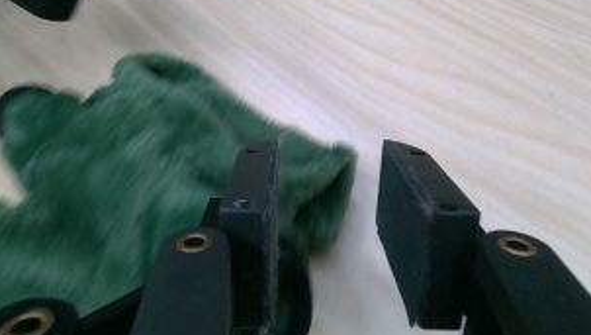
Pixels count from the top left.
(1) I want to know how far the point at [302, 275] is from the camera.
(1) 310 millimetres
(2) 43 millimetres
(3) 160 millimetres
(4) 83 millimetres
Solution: 3
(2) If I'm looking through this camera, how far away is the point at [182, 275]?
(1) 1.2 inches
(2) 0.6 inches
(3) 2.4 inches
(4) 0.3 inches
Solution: 3
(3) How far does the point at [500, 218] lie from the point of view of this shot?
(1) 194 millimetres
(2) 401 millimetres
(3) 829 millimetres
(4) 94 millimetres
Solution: 1
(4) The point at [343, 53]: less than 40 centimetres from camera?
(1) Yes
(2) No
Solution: 1
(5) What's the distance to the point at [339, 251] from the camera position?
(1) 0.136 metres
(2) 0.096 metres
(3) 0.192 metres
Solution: 3
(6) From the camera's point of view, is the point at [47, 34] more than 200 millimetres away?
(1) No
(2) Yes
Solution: 2
